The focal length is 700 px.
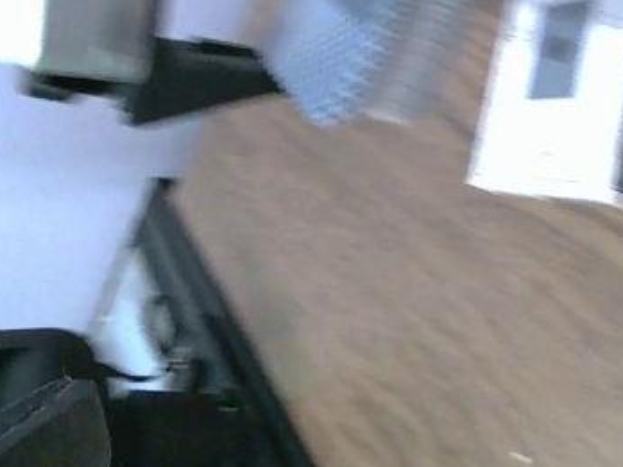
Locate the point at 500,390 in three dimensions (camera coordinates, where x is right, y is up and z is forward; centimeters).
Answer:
(7.4, -6.1, 27.1)

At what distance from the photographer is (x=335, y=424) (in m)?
0.358

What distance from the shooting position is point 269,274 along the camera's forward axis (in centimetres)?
44.3

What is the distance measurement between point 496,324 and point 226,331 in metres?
0.237

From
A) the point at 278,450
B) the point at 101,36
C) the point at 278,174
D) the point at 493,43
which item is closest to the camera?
the point at 101,36

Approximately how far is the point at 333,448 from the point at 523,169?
177 mm

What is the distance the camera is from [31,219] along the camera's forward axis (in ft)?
2.131

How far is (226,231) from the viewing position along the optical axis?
0.507 metres

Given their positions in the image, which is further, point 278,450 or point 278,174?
point 278,174

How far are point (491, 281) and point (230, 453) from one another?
198 mm

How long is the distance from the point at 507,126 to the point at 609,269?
6.7 centimetres

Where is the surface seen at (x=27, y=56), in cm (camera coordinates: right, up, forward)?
(-5.4, 3.5, 14.0)

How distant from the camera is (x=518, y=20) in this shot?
10.60 inches

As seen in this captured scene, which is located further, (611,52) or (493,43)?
(493,43)

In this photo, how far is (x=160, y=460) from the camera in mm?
385

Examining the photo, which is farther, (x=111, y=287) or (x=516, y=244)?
(x=111, y=287)

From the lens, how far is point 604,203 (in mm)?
241

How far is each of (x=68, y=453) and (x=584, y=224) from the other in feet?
0.674

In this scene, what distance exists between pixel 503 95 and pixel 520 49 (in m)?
0.020

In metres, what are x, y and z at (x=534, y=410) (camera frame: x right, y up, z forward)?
(0.082, -0.065, 0.255)

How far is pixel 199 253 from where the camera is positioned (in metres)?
0.540

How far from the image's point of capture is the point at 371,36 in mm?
162

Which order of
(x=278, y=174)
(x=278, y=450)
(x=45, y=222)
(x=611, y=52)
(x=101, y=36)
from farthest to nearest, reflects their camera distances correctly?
(x=45, y=222) > (x=278, y=174) > (x=278, y=450) > (x=611, y=52) > (x=101, y=36)
